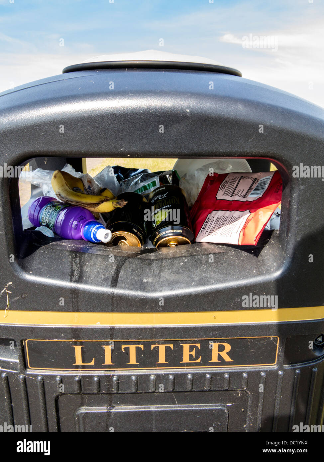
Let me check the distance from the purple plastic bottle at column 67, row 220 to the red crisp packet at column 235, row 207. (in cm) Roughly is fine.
approx. 27 cm
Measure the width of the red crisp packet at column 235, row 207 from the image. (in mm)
approx. 129 mm
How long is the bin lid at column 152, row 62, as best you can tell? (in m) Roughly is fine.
approx. 0.27 m
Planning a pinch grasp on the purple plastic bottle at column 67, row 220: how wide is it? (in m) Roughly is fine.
approx. 0.05 m
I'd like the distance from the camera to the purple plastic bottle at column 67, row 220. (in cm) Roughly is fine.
approx. 82 cm
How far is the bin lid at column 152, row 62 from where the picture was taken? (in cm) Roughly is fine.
approx. 78 cm
